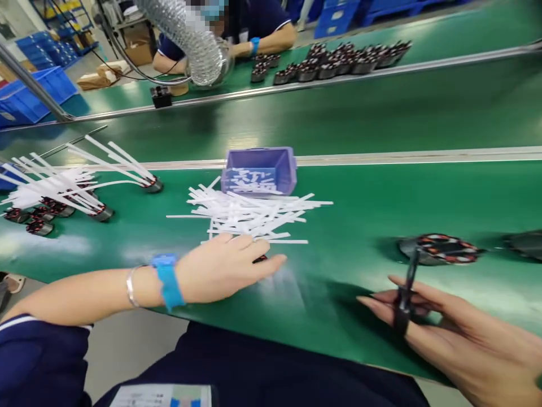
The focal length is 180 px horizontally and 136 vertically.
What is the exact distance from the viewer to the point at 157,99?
0.572 metres

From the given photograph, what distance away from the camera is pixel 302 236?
37.0 centimetres

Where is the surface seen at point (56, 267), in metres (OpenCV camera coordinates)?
(-0.429, 0.197, 0.227)

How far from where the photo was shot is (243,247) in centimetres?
23.4

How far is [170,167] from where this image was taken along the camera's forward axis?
397 mm

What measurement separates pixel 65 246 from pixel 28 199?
246 mm

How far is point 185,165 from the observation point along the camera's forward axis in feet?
1.367

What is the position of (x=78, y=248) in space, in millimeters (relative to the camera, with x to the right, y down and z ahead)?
(-395, 143, 259)

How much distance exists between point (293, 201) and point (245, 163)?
0.482 ft

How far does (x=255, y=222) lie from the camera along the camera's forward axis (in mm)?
355

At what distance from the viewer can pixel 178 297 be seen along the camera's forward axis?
164 mm

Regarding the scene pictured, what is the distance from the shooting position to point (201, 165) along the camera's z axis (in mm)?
433

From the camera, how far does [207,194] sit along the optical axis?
0.370 meters

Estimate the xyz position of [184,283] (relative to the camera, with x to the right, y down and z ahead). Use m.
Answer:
(-0.081, 0.115, 0.177)
